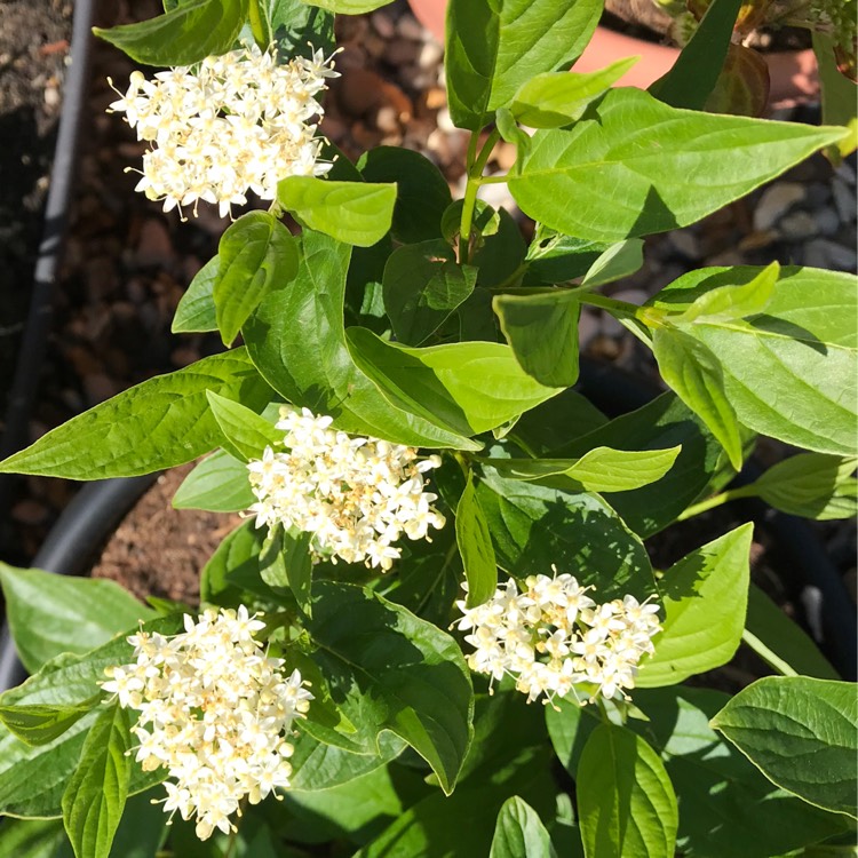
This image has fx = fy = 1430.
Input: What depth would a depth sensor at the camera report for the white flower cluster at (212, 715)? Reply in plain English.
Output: Around 31.6 cm.
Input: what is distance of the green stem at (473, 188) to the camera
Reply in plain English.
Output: 32.0 cm.
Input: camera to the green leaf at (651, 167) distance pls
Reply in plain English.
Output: 29.7 cm.
